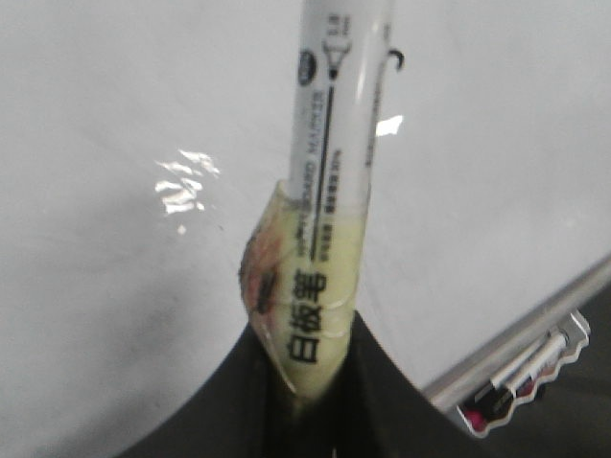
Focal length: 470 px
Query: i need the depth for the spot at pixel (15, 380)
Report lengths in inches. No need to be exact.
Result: 6
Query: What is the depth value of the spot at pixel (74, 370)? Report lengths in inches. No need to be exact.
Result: 6
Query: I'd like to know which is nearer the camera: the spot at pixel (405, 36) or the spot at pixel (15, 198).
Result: spot at pixel (15, 198)
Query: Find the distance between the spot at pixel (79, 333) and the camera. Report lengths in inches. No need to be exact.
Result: 6
